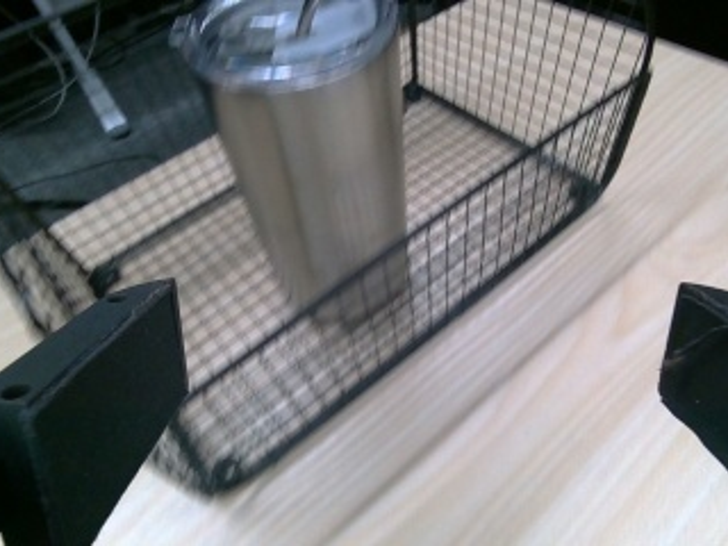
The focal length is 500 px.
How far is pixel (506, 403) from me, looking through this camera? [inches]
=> 10.8 inches
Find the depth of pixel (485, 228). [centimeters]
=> 34.9 centimeters
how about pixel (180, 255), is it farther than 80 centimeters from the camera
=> no
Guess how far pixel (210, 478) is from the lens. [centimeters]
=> 25.6 centimeters
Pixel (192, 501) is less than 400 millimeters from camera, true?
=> yes
